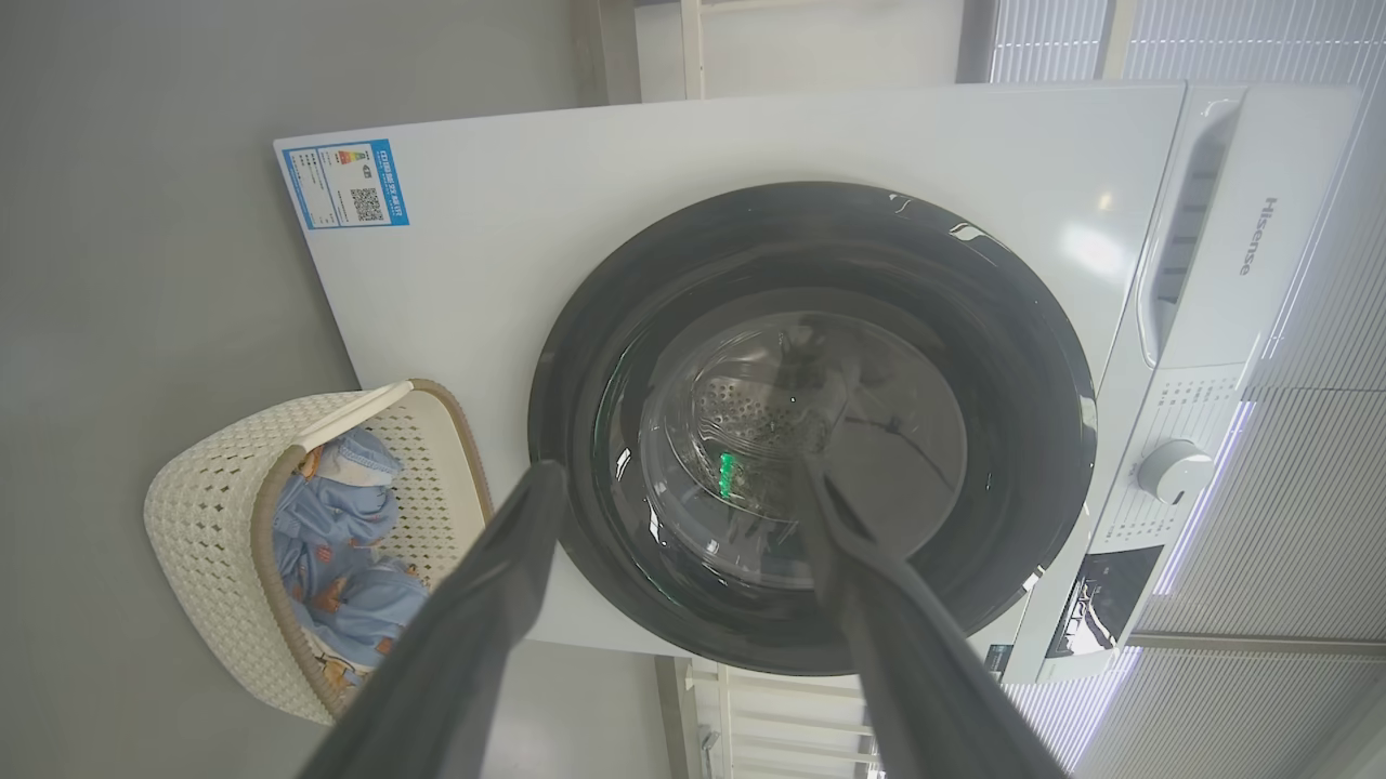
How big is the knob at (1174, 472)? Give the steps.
Actual span ≈ 5.3 cm
Edges: (1155, 497), (1197, 446)
Span in the image = √((1197 - 1155)² + (497 - 446)²) = 66 px
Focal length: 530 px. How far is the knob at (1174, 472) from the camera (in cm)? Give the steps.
Distance = focal length × actual span / span in the image = 530 × 5.3 / 66 = 42.6 cm
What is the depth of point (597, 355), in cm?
44.0
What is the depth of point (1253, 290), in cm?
37.7
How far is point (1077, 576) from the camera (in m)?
0.518
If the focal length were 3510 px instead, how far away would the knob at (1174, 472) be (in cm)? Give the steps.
Distance = focal length × actual span / span in the image = 3510 × 5.3 / 66 = 281.9 cm
